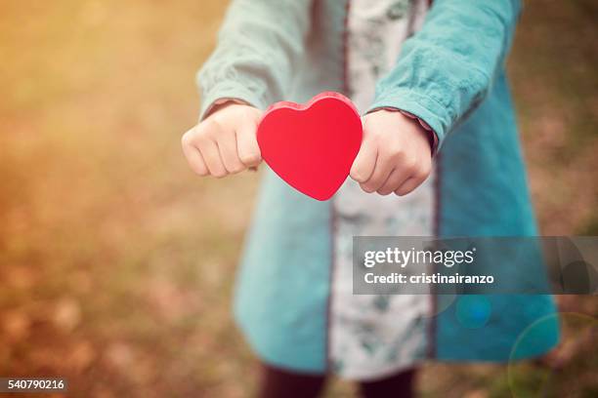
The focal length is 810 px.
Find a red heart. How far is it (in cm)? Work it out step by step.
Location: (312, 142)
Edge pixels: (265, 160), (361, 124)
Size in pixels = √((361 − 265)² + (160 − 124)²) = 103 px
Real size ≈ 8.5 cm
Distance = focal length × real size / size in pixels = 810 × 8.5 / 103 = 66.8 cm
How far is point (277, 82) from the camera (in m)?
0.748
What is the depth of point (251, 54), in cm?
72.9
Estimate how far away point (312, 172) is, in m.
0.699
